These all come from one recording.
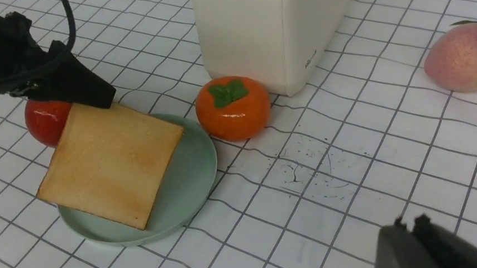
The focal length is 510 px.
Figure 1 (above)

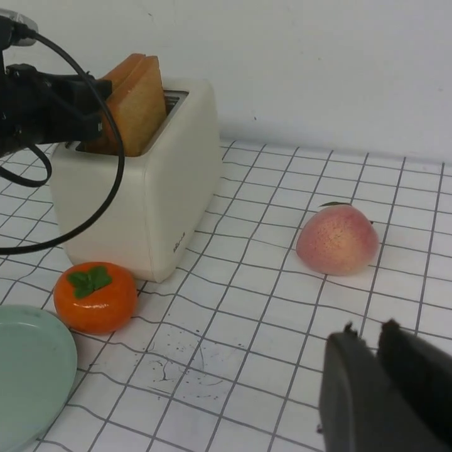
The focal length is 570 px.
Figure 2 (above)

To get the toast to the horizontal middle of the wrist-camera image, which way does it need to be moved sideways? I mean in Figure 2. right
